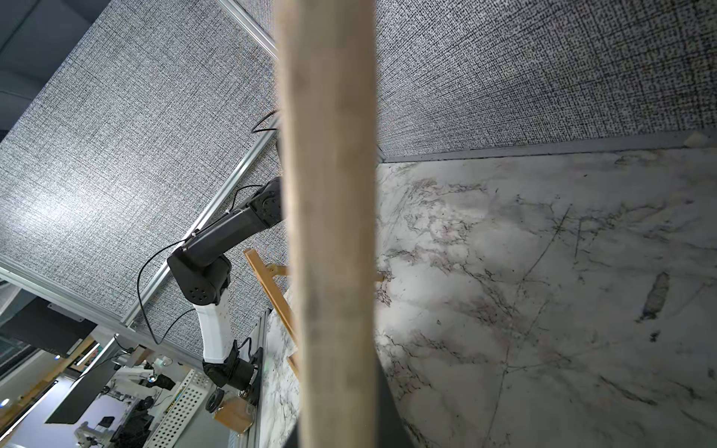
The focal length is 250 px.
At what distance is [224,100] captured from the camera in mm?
865

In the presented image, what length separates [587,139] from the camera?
311 millimetres

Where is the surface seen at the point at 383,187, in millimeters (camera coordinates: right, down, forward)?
(120, -98, 881)

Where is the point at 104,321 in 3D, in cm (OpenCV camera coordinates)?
(-85.4, 33.9, 87.3)

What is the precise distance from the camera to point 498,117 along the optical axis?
0.399 metres

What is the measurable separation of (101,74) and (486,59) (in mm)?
1059

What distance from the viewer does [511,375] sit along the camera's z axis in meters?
0.252

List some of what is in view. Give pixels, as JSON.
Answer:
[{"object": "board", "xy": [329, 233]}, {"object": "easel", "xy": [271, 288]}]

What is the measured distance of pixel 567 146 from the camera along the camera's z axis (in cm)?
34.1

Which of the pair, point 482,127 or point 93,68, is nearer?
point 482,127

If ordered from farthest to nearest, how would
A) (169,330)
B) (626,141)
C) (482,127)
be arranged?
(169,330), (482,127), (626,141)

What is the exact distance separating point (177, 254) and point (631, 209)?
0.670m

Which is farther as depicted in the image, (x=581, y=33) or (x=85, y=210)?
(x=85, y=210)

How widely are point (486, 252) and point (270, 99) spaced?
844 millimetres

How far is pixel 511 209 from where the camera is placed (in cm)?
38.8

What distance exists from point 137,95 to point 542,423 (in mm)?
1152

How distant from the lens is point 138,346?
1022 mm

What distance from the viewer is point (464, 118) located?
46.3cm
